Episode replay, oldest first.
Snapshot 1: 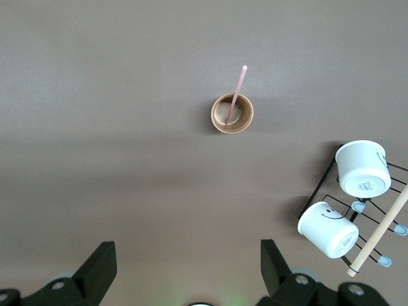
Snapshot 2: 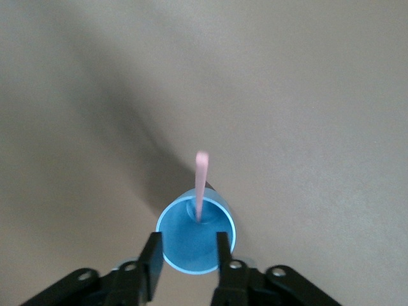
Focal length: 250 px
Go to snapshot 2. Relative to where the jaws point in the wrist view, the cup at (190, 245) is 6.2cm down.
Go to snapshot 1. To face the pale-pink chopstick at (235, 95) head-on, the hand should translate 7.2cm right and 13.6cm up.
